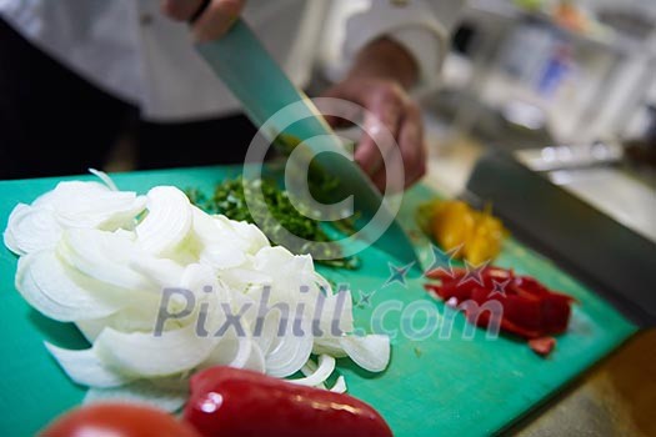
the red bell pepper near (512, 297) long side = 108 millimeters
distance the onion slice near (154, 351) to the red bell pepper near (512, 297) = 264 millimeters
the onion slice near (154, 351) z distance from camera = 381 millimeters
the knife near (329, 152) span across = 43 millimeters
